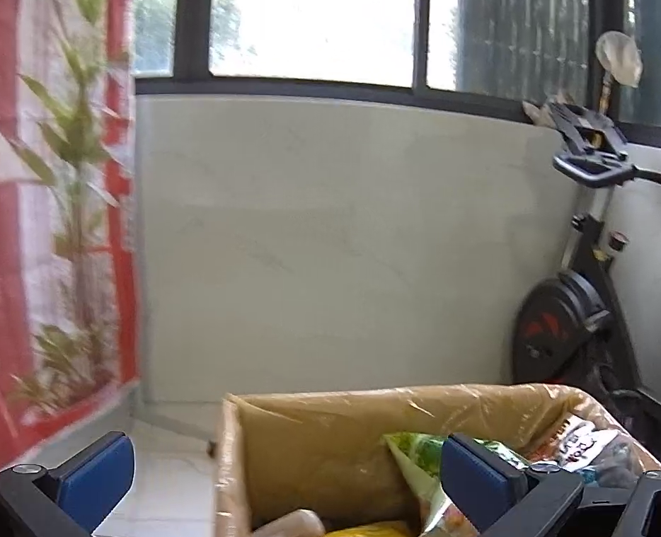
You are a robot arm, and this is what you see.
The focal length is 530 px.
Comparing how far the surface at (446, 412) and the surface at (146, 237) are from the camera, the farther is the surface at (146, 237).
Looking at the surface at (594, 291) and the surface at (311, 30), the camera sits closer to the surface at (594, 291).
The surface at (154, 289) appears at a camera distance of 5.1ft.
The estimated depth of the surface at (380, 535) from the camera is 1.0ft.
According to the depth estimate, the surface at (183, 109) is 4.7ft from the camera.
